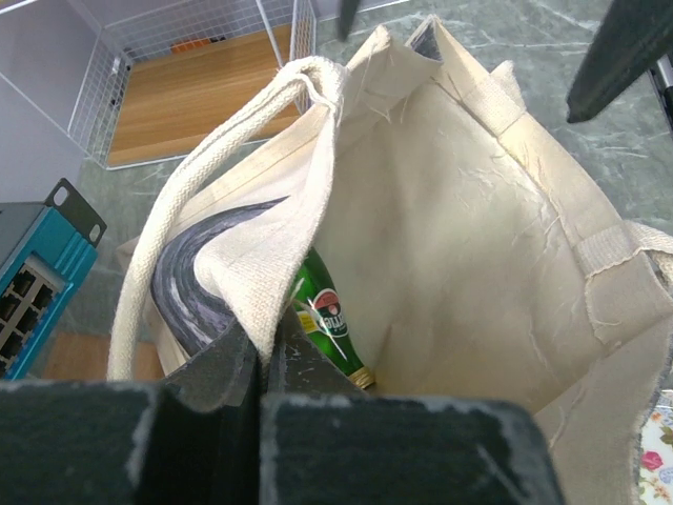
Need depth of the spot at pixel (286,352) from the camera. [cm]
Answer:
Approximately 9.6 cm
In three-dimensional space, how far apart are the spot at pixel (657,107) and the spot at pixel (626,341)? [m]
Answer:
Approximately 0.384 m
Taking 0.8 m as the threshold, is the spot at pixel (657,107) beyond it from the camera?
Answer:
No
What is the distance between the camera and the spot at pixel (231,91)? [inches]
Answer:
Approximately 23.7 in
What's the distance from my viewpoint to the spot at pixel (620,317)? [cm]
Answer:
Approximately 18.4 cm
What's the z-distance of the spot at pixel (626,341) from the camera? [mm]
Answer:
Approximately 181 mm
